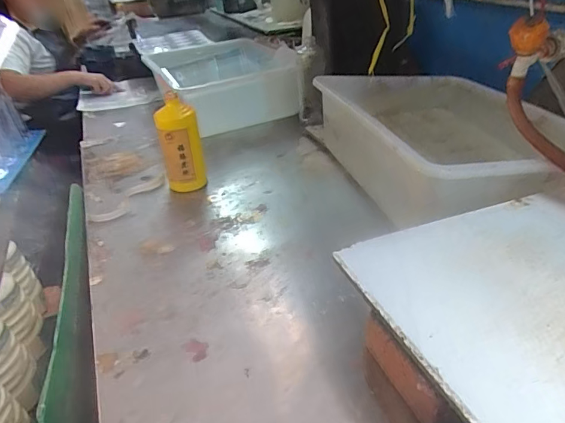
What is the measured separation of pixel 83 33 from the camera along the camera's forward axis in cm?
136.3

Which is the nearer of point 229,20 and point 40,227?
point 40,227

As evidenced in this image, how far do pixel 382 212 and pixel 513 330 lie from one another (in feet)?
1.338

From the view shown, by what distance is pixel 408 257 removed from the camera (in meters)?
0.493

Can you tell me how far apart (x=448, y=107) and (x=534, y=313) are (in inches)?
25.47

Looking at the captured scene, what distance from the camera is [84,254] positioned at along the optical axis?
0.721 meters

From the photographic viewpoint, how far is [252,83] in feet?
3.413

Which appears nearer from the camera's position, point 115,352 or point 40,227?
point 115,352

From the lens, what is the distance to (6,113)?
1137 mm

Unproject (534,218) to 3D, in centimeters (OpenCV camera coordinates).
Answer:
(33.3, 0.9, 56.7)

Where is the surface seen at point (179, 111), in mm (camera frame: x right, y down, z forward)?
(-191, -186, 795)

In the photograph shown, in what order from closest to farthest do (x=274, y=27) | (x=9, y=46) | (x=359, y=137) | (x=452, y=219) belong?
(x=452, y=219) < (x=359, y=137) < (x=9, y=46) < (x=274, y=27)

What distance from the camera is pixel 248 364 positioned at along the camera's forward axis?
1.739 ft

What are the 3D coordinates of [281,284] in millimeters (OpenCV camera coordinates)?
(-1, 111, 653)

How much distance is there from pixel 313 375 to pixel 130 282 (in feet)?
1.062

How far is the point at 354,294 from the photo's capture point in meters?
0.631

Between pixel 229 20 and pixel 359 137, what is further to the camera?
pixel 229 20

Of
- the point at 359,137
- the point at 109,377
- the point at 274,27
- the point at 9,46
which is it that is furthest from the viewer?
the point at 274,27

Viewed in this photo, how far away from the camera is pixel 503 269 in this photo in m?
0.476

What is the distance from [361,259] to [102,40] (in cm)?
126.4

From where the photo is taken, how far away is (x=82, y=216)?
2.571ft

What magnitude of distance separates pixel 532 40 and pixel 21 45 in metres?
1.300

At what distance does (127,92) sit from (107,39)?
0.662 feet
